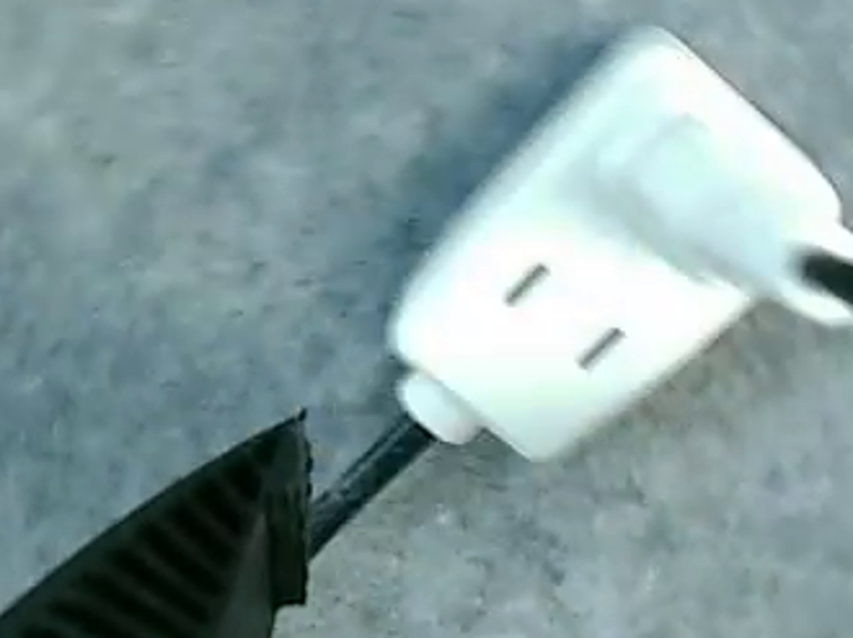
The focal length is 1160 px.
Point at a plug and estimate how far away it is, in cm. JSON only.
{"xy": [657, 207], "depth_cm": 15.4}
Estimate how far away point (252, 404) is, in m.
0.19
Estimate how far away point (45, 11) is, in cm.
17.5
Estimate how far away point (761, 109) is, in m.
0.15
